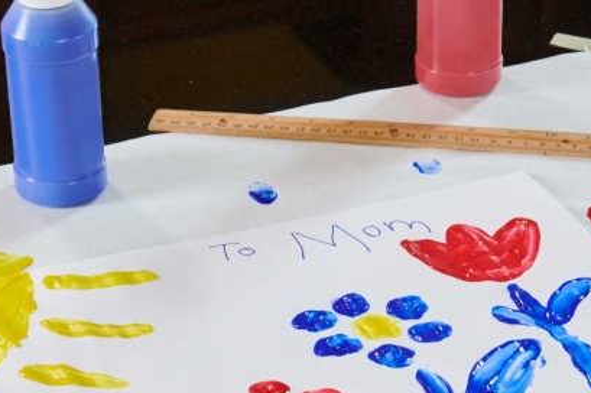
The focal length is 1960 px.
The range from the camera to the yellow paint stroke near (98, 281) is 105 centimetres.
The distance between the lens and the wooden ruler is 118 centimetres.
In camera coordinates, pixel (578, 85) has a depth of 123 centimetres.
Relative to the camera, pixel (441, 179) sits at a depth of 114 centimetres.
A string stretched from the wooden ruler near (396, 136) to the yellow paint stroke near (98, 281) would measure 23 centimetres.
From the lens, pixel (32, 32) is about 106 centimetres away.
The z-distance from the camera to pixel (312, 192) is 113 centimetres.
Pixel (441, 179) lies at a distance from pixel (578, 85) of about 14 centimetres.
